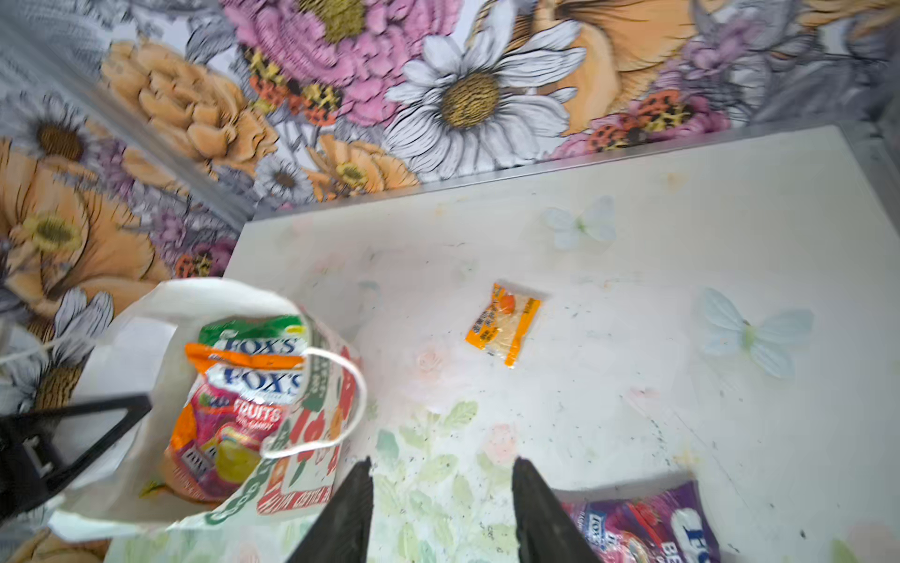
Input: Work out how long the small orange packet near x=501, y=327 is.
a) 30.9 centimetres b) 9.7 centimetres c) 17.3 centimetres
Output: b
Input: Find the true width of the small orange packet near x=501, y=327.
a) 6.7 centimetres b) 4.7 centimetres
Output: a
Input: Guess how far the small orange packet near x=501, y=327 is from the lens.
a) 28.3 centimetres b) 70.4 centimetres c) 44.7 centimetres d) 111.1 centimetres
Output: c
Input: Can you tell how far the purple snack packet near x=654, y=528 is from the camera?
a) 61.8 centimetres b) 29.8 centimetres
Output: b
